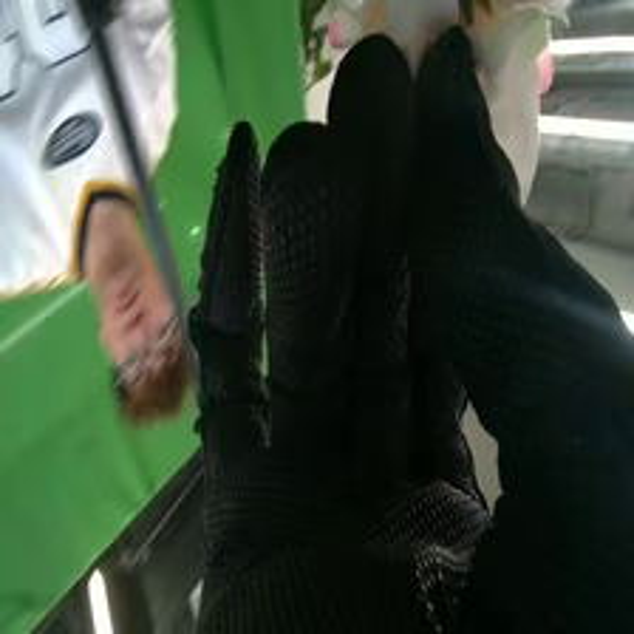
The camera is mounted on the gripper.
Is the spot at (x=199, y=89) more distant from the camera than 180 centimetres?
Answer: No
Is the spot at (x=49, y=476) more distant from the camera than 280 centimetres?
Answer: No
Is the spot at (x=46, y=77) more distant from the camera than 100 centimetres?
Answer: No
